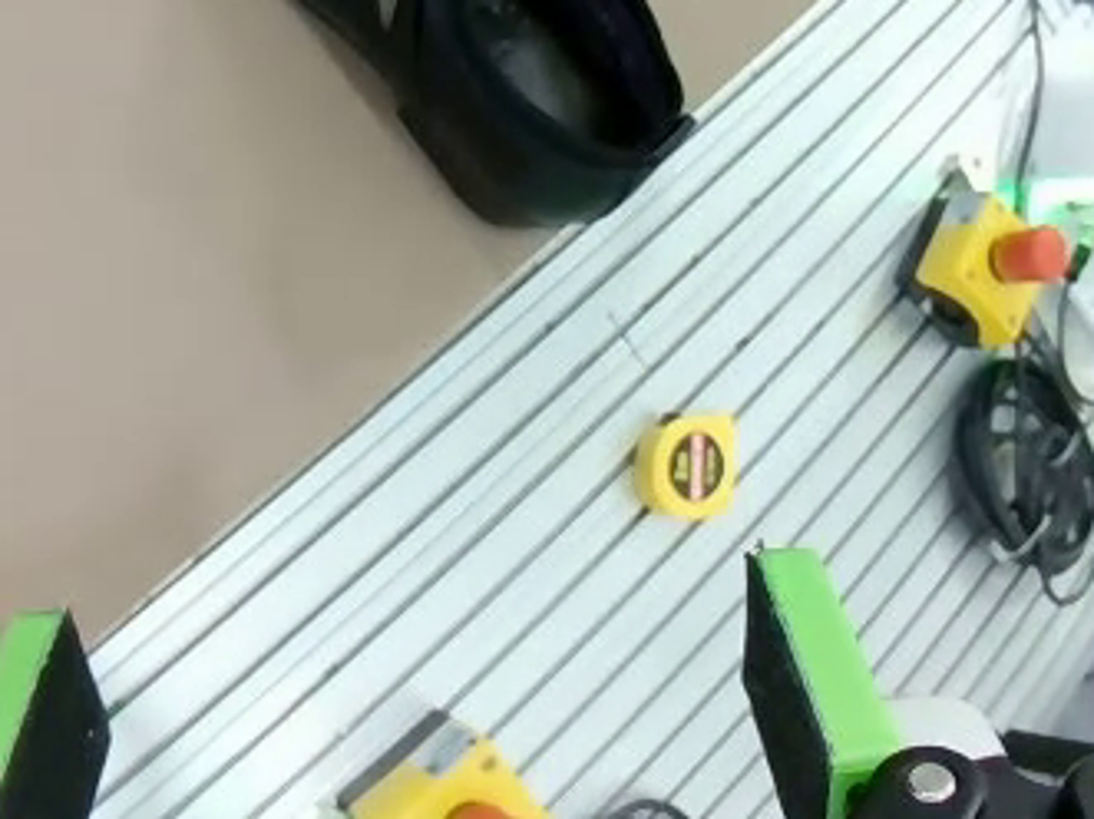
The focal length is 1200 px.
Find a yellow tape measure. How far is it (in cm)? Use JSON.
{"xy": [685, 463], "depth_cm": 66.1}
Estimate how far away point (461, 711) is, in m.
0.61
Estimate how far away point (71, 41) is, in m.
0.42
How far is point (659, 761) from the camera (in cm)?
66.1
